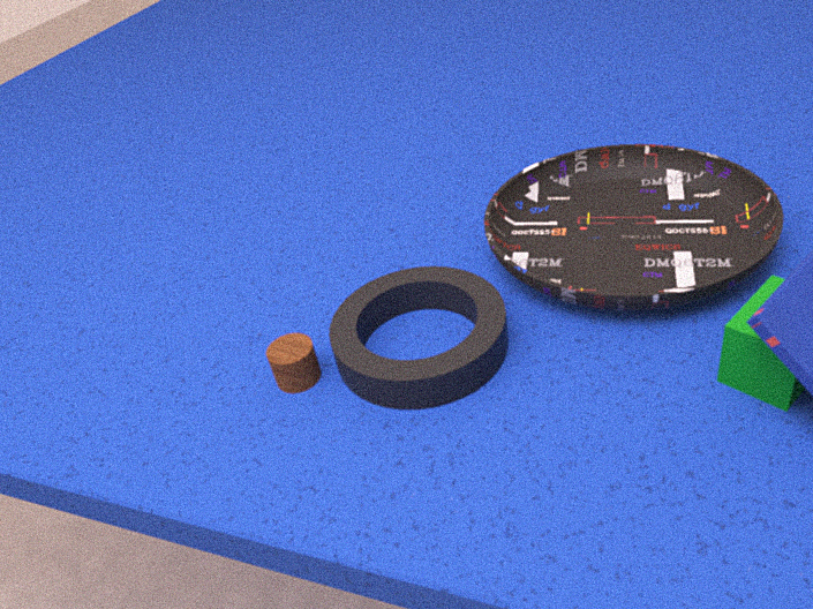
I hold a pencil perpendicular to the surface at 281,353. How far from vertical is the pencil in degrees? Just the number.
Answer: 0
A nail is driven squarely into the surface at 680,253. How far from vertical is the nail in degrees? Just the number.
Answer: 0
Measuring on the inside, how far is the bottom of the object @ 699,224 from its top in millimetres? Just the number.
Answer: 21
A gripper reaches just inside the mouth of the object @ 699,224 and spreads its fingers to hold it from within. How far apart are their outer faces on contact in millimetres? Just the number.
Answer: 189
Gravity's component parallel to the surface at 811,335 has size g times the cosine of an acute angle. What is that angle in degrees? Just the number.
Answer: 52
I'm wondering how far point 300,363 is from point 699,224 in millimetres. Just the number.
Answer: 294
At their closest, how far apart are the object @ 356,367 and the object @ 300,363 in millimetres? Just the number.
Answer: 11
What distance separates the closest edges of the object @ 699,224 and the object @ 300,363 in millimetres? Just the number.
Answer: 136
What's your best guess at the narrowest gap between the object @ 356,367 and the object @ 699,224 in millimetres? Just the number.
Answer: 19
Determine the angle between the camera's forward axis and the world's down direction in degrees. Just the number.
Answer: 53
